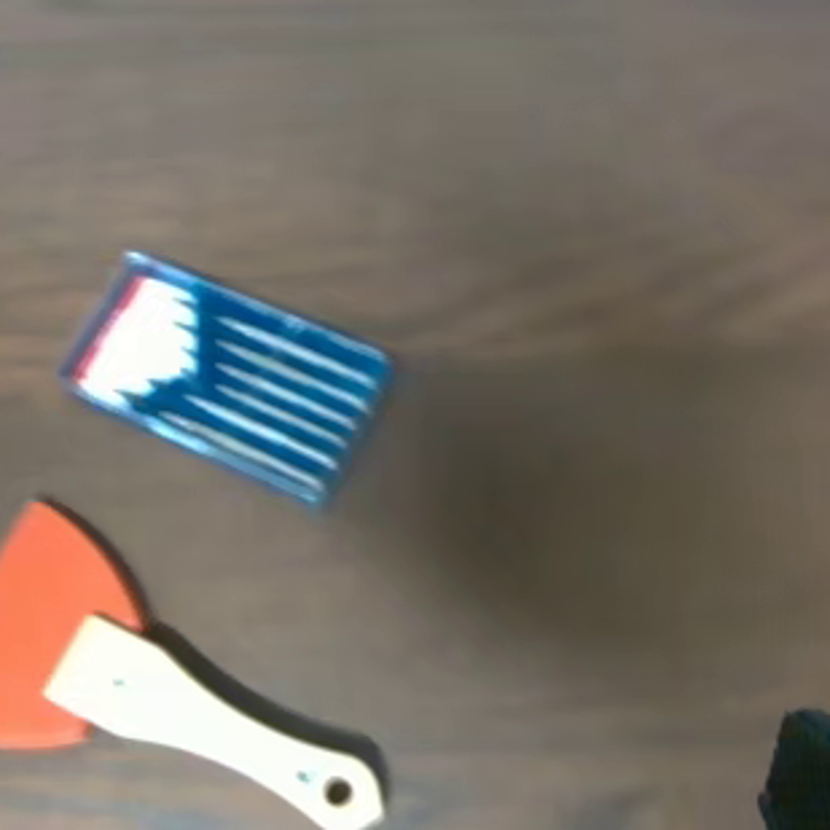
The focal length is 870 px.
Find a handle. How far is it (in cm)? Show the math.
Location: (122, 686)
Opposite edges: (66, 653), (379, 820)
Size in the image = √((379 - 66)² + (820 - 653)²) = 355 px
Physical size ≈ 12.9 cm
Depth = focal length · physical size / size in the image = 870 · 12.9 / 355 = 31.6 cm
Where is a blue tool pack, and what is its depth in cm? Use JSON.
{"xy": [235, 377], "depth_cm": 38.0}
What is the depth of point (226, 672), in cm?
33.4
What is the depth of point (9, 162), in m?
0.43
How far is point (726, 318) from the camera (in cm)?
38.2
